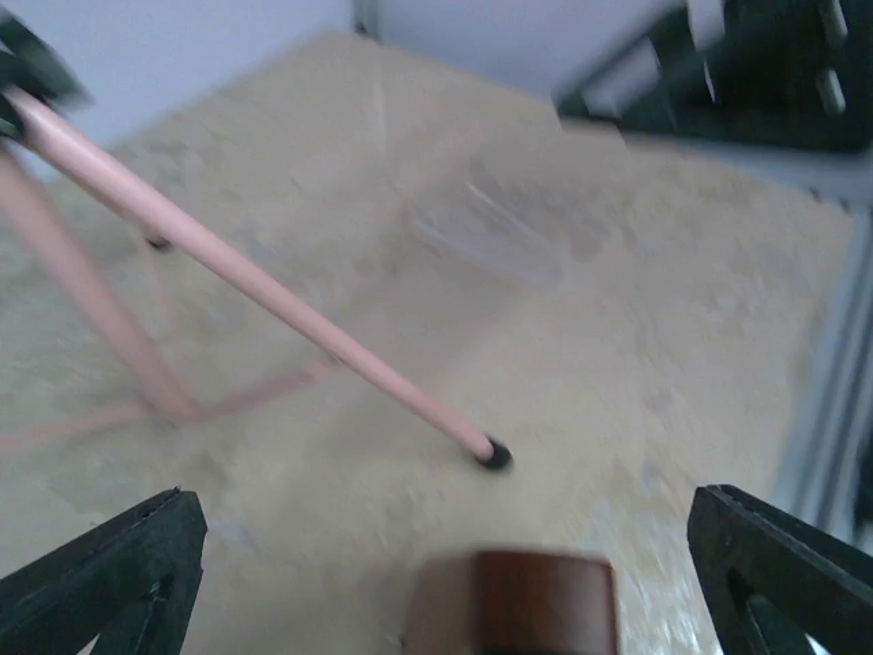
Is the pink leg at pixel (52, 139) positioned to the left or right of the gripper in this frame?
left

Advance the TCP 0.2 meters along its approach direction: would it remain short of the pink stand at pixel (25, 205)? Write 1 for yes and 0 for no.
0

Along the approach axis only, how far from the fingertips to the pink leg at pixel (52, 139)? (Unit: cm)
11.5

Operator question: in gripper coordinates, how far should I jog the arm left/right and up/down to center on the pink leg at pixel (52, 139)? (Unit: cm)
13.2 left, then 5.3 up

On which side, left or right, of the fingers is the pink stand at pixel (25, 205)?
left

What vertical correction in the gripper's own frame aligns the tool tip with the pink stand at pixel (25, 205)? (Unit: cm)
2.7 up

